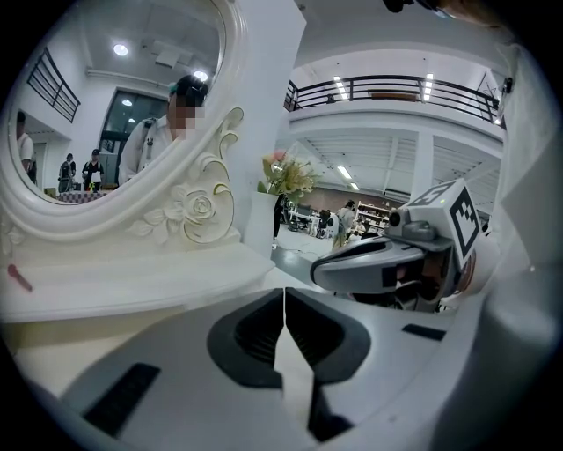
Is the spot at pixel x=275, y=122 nearer to the camera than the spot at pixel x=285, y=157, or the other way round?
Answer:
spot at pixel x=285, y=157
Is the spot at pixel x=386, y=206 nearer to the camera than the spot at pixel x=319, y=130, or the other way round?
Answer:
spot at pixel x=319, y=130
Is the spot at pixel x=269, y=175 nearer to the camera than the spot at pixel x=222, y=205, or the other way round?
Answer:
spot at pixel x=222, y=205
What's the depth of the spot at pixel x=358, y=159 in this frame? Measure in millimetres. Leave out the unit.
Answer:
3153
